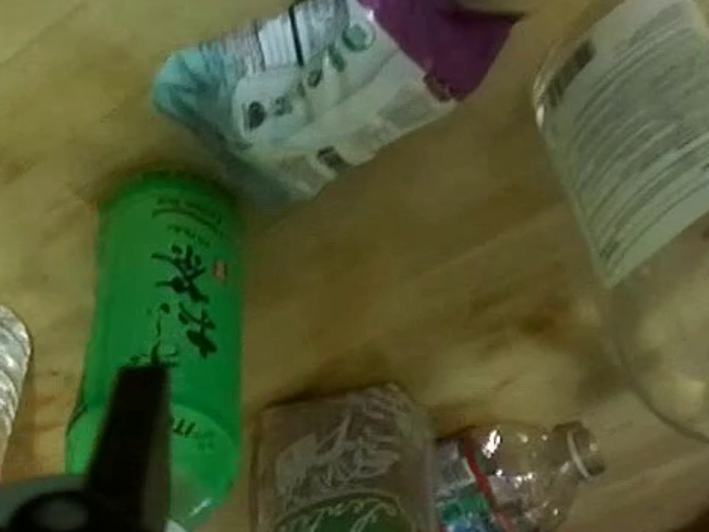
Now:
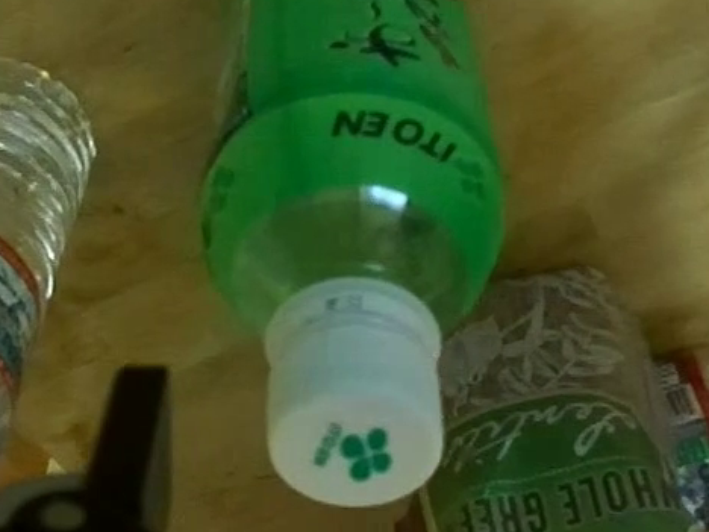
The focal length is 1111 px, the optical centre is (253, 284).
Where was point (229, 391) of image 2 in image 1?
hidden
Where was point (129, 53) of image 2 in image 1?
[45, 283]
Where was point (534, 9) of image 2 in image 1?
[310, 236]
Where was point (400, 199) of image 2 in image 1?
hidden
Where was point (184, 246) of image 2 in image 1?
hidden
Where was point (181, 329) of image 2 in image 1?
hidden
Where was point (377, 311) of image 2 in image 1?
out of view
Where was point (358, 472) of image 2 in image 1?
out of view
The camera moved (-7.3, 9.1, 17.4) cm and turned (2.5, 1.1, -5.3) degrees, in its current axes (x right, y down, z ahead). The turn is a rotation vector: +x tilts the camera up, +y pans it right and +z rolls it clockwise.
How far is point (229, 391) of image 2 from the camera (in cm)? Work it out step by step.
Same point in image 1: hidden, so can't triangulate
Depth by eye ~ 47.4 cm
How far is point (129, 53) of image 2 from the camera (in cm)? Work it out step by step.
Same point in image 1: (45, 283)
Lens distortion: small
Corrected for the turn = (45, 283) rotated by (-2.5, -1.1, 5.3) degrees = (21, 311)
Parallax in y = 311 - 53 = 258 px
Pixels from centre = 311 - 284 = 27 px
Depth = (focal length * move down - pixels from centre * move ahead) / parallax = (1111 * 9.1 - 27 * 17.4) / 258 = (10110.1 - 469.8) / 258 = 9640.3 / 258 = 37.4 cm
